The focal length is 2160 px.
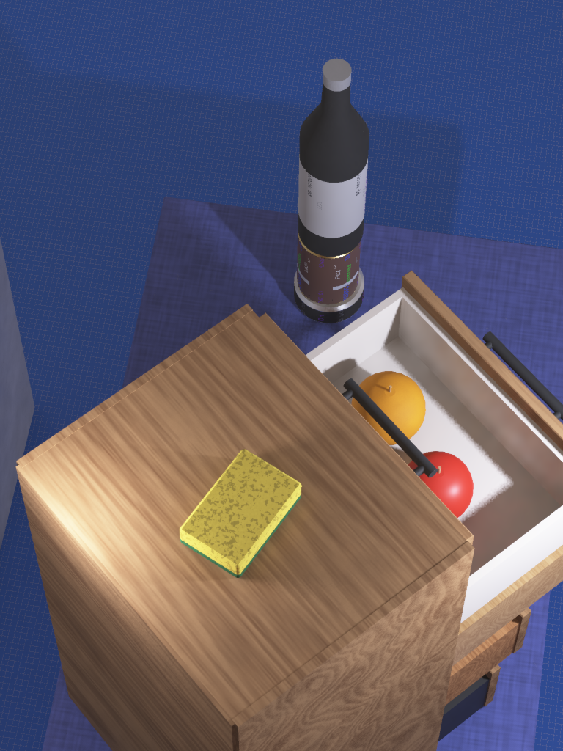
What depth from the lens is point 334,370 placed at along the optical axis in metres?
2.165

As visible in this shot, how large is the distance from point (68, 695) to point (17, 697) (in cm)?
69.6

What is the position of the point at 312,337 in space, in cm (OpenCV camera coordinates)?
(3.8, -4.6, 260.5)

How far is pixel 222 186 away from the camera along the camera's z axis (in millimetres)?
3483

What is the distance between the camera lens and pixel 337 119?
7.529ft

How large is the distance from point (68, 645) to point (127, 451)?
0.368 meters

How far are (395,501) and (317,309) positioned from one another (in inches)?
28.94

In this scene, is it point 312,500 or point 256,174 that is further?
point 256,174

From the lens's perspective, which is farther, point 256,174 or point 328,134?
point 256,174

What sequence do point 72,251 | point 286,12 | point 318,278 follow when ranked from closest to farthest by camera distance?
point 318,278 < point 72,251 < point 286,12

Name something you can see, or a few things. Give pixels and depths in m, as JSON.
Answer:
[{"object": "sponge", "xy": [240, 513], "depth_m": 1.846}]

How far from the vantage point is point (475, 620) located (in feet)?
6.862

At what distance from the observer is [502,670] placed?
2395 mm

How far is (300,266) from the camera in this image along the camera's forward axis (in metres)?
2.549

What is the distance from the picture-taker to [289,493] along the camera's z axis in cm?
185.5

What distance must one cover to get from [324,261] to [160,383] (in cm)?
60.1

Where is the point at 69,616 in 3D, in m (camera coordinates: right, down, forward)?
(-0.206, 0.234, 2.097)

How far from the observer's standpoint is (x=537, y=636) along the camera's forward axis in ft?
7.921
